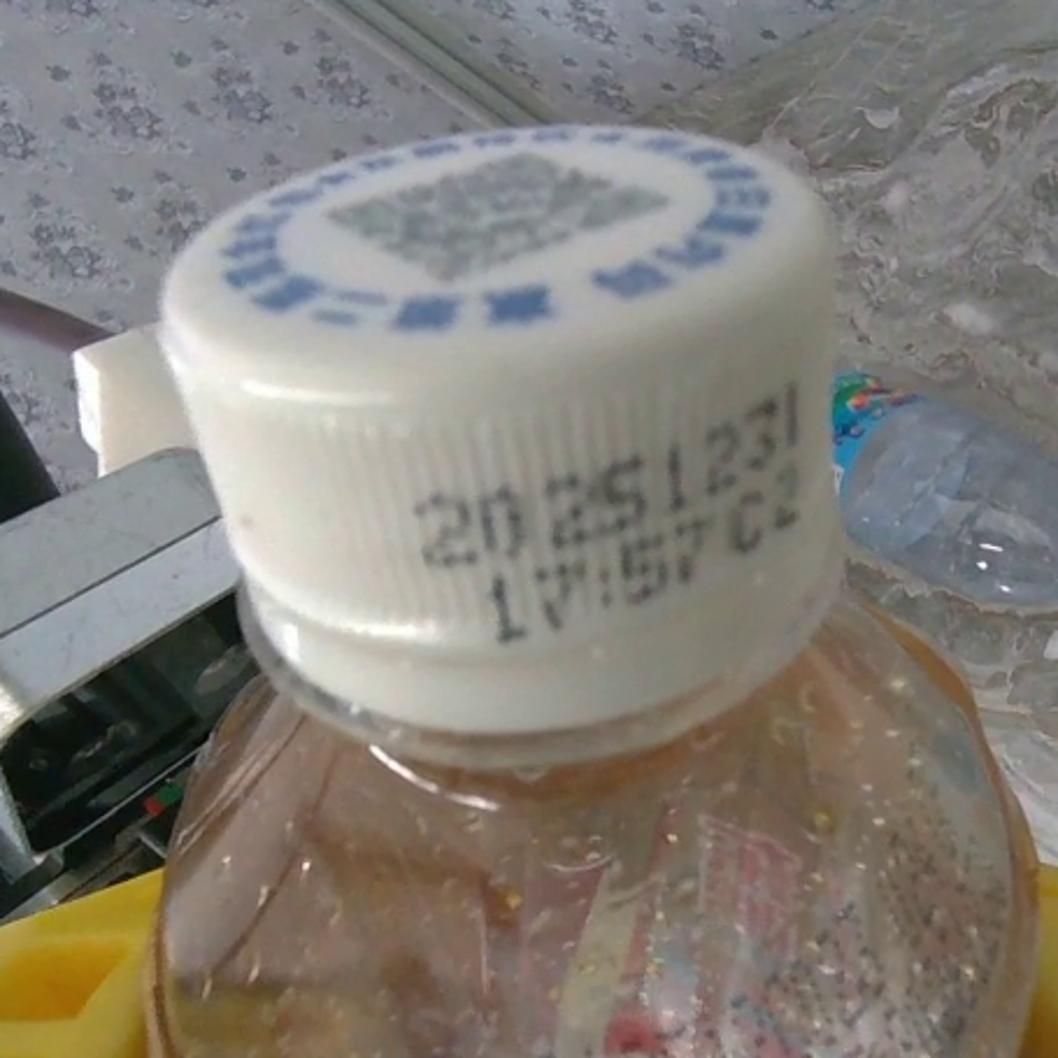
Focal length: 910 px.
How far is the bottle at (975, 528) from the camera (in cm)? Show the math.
Physical size ≈ 6.4 cm
Edge pixels: (947, 586), (1020, 441)
Apparent size = sqrt((1020 - 947)^2 + (586 - 441)^2) = 162 px
Distance = focal length * physical size / apparent size = 910 * 6.4 / 162 = 36.0 cm
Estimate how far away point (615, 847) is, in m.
0.060
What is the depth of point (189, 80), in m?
0.683
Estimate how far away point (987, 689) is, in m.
0.380
